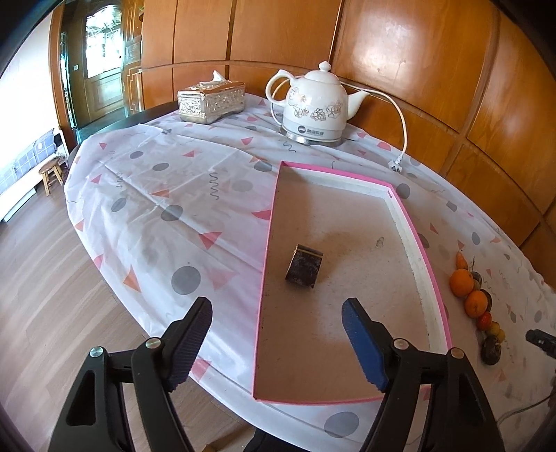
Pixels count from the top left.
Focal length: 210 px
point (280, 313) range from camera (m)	0.184
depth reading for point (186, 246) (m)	0.219
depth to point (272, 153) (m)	0.376
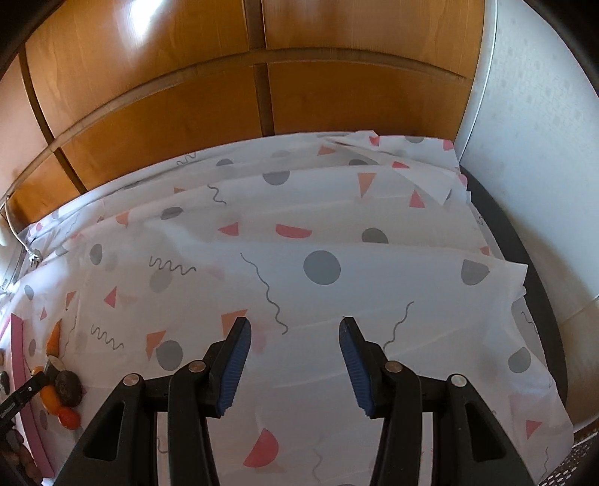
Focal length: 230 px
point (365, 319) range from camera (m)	0.187
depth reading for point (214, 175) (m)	0.296
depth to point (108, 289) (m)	0.218
